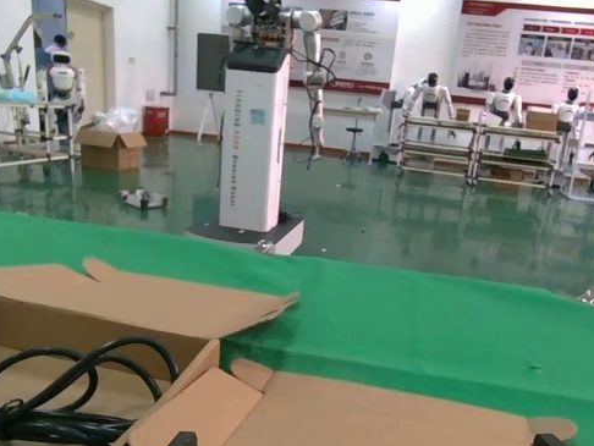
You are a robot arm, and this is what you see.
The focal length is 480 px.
<question>How far does the camera sit from the spot at pixel x=567, y=363?
A) 0.51 metres
B) 0.33 metres
C) 0.21 metres
D) 0.13 metres</question>
<answer>A</answer>
<question>Who's closer to the camera, the spot at pixel x=457, y=439 or the spot at pixel x=416, y=1?
A) the spot at pixel x=416, y=1
B) the spot at pixel x=457, y=439</question>
<answer>B</answer>
<question>is the camera less than 10 metres away from the spot at pixel x=67, y=12
A) No
B) Yes</question>
<answer>B</answer>
